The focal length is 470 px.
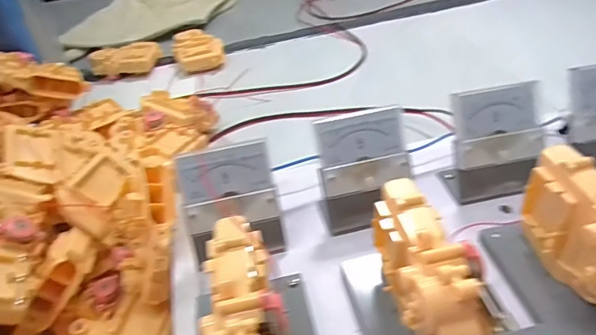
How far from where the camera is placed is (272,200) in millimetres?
317

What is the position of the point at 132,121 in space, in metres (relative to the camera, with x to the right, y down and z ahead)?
(-0.172, -0.047, 0.485)

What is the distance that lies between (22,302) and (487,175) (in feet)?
1.084

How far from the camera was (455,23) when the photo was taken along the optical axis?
746 millimetres

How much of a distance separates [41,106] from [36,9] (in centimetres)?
11.3

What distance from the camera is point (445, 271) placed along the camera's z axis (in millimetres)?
213

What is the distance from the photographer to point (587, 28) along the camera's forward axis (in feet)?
2.264

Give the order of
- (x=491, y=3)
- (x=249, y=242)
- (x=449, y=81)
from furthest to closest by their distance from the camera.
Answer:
(x=491, y=3)
(x=449, y=81)
(x=249, y=242)

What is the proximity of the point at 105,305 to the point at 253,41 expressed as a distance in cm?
50.9

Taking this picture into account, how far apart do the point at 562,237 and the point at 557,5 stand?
62.1 cm

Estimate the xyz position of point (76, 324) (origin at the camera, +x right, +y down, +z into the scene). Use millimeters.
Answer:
(-163, 116, 345)

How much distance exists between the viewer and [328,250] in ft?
1.085

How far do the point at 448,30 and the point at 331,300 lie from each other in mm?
569

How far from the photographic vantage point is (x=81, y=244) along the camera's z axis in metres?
0.350

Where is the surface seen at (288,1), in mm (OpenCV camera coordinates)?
(-18, -309, 867)

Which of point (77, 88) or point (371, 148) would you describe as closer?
point (371, 148)

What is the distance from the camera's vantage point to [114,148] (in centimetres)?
44.9

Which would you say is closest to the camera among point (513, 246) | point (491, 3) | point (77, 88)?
point (513, 246)

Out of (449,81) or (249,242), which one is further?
(449,81)

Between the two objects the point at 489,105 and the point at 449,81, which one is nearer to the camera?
the point at 489,105

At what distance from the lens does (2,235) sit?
313mm

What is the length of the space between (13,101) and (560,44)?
0.722 meters

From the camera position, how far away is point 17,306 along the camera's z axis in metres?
0.297
